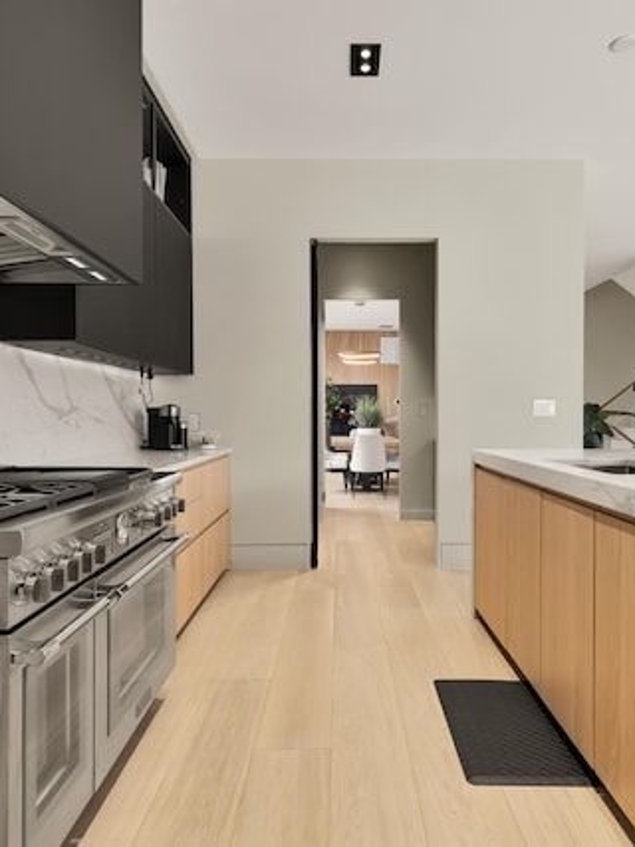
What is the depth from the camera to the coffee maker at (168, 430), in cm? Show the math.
Edge pixels: (166, 404), (166, 450)
Physical size across the view ≈ 28.7 cm
Apparent size = 450 - 404 = 46 px
Focal length ≈ 620 px
Distance from the camera = focal length · physical size / apparent size = 620 · 28.7 / 46 = 386.8 cm
